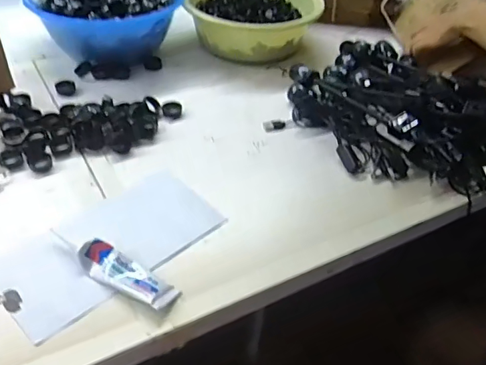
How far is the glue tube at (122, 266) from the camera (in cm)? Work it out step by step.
Edge pixels: (52, 229), (166, 307)
True span ≈ 13.8 cm
Span in the image = √((166 − 52)² + (307 − 229)²) = 138 px
Focal length ≈ 480 px
Distance from the camera = focal length × true span ÷ span in the image = 480 × 13.8 ÷ 138 = 48.0 cm
